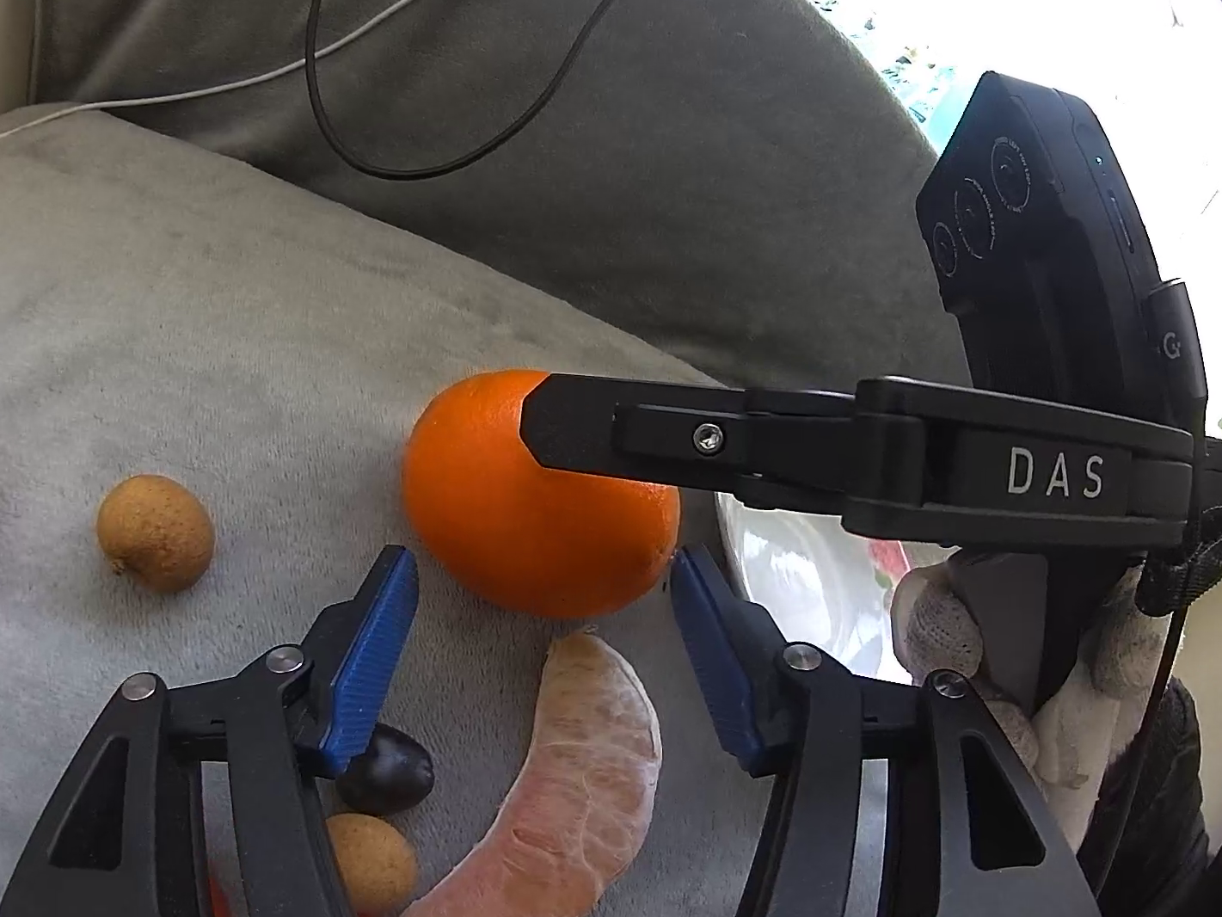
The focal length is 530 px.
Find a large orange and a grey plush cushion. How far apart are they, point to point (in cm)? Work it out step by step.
Large orange: pixel (524, 501), depth ~ 11.3 cm
Grey plush cushion: pixel (128, 329), depth ~ 12.4 cm
Difference across the image ~ 13.3 cm
Depth difference = 12.4 - 11.3 = 1.1 cm
Distance = sqrt(difference across the image**2 + depth difference**2) = sqrt(13.3**2 + 1.1**2) = 13.3 cm
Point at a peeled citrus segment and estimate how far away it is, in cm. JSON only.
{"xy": [558, 802], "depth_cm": 11.0}
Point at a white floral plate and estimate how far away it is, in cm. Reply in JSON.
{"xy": [799, 587], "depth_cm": 23.0}
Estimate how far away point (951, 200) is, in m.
0.114
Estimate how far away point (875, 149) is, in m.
0.205
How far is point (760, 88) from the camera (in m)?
0.188
